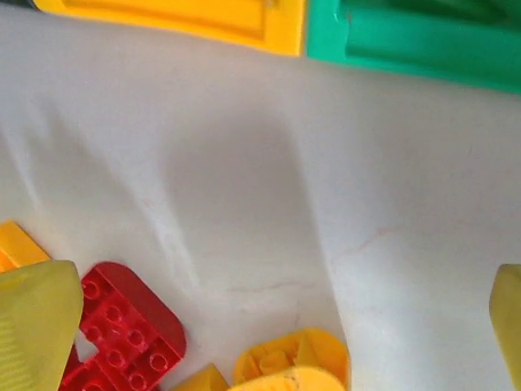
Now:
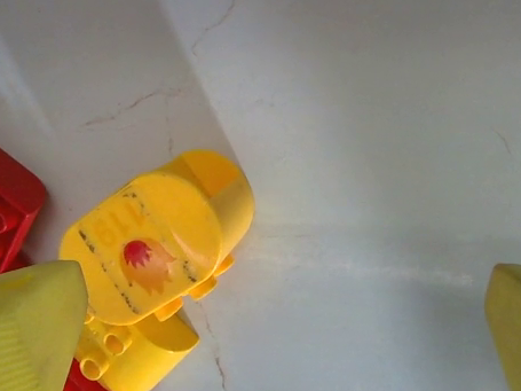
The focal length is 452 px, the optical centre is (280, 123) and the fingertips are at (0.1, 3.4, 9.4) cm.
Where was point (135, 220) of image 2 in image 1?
out of view
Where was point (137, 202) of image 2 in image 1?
[295, 383]
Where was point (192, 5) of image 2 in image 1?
[339, 232]
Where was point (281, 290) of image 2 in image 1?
out of view
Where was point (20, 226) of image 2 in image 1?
[173, 365]
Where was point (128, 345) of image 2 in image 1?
out of view
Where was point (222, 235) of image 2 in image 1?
out of view
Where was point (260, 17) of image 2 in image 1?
[387, 254]
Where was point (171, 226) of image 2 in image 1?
out of view
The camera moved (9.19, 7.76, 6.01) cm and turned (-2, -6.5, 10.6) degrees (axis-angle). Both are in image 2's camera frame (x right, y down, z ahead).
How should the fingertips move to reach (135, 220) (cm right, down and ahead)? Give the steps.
In image 1: out of view, so can't triangulate
Depth by eye ≈ 13.7 cm
Right of the camera = (x - centre x) * depth / focal length = (135 - 280) * 13.7 / 452 = -4.4 cm
Down from the camera = (y - centre y) * depth / focal length = (220 - 123) * 13.7 / 452 = 2.9 cm
From the fingertips = (right, down, depth) - fingertips = (-4.4, 2.9, 13.7) - (0.1, 3.4, 9.4) = (-4.5, -0.5, 4.3) cm
Between the fingers? no
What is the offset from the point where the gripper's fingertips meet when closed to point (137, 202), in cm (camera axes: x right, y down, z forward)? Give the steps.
In image 1: (295, 383)
Lens distortion: small
Without the rotation = (295, 383) rotated by (2, 6.5, -10.6) degrees = (392, 355)
Shift in x = 392 - 137 = 255 px
Pixels from centre = 392 - 280 = 112 px
Depth = (focal length * move right - pixels from centre * move ahead) / shift = (452 * 9.19 - 112 * 6.01) / 255 = (4153.88 - 673.12) / 255 = 3480.76 / 255 = 13.7 cm
Right of the camera = (x - centre x) * depth / focal length = (137 - 280) * 13.7 / 452 = -4.3 cm
Down from the camera = (y - centre y) * depth / focal length = (202 - 123) * 13.7 / 452 = 2.4 cm
From the fingertips = (right, down, depth) - fingertips = (-4.3, 2.4, 13.7) - (0.1, 3.4, 9.4) = (-4.4, -1.0, 4.3) cm
Between the fingers? no
